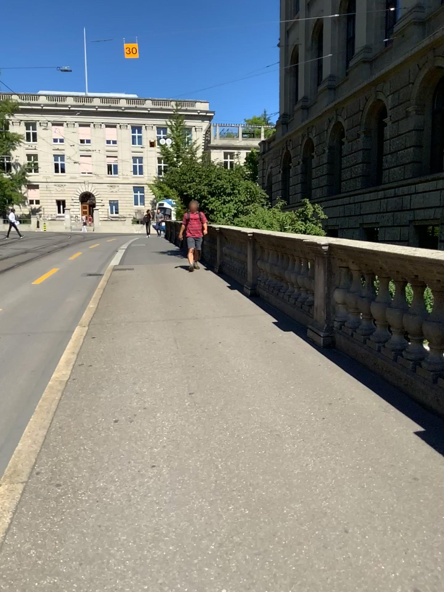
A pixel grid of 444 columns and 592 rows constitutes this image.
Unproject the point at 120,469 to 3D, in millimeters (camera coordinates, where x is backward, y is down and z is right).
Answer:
(-2746, 979, -574)

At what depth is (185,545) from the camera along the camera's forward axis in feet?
6.97

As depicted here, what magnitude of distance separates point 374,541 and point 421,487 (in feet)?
1.64

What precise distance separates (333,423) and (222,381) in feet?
3.74

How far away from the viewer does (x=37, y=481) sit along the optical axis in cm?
266

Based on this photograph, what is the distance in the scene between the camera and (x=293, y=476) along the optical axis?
263 centimetres

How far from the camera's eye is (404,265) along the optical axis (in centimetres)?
365

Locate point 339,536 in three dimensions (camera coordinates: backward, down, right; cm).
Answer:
(-214, 105, 51)

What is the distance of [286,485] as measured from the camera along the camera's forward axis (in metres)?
2.55

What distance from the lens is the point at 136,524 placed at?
226 centimetres

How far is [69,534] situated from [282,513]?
3.20 ft

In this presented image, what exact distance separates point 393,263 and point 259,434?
1.69 meters

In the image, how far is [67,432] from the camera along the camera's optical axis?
324 centimetres

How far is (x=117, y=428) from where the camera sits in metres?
3.28

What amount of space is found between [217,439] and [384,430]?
1054 millimetres

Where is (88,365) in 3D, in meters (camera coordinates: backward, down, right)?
(-4.57, 0.66, -1.25)

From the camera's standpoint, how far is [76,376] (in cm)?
427

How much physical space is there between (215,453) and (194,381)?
48.8 inches
